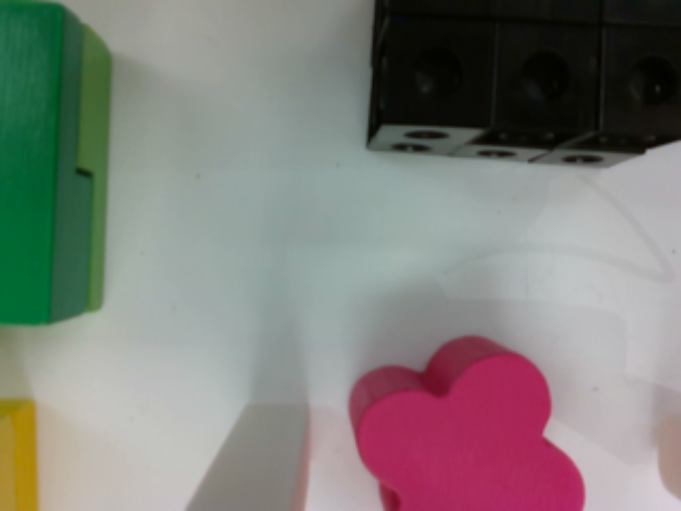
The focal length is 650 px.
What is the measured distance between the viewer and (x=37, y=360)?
151mm

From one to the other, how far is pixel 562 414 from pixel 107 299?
0.110 metres

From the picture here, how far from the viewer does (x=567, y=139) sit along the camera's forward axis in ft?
0.408

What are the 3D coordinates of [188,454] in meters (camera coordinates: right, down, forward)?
(-0.036, 0.047, 0.153)

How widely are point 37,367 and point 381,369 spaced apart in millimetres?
79

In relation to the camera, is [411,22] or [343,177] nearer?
[411,22]

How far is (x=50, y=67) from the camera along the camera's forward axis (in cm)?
12.2

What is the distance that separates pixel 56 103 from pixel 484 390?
98 mm

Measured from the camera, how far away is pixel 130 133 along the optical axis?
0.495 ft

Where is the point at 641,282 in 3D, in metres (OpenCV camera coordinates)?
(0.071, 0.007, 0.157)

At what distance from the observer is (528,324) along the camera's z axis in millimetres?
156

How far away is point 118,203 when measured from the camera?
0.151 metres

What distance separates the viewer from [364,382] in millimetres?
148

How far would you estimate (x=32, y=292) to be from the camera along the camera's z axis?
12.2cm

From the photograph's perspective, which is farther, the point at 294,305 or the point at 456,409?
the point at 294,305

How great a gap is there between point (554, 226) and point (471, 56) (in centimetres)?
5.5

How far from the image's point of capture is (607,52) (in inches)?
4.62

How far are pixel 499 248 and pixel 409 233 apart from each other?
0.022 metres

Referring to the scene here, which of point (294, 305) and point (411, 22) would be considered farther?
point (294, 305)

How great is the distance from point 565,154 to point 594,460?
0.242ft

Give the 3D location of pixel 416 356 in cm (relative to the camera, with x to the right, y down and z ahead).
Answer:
(1.8, 2.4, 15.5)
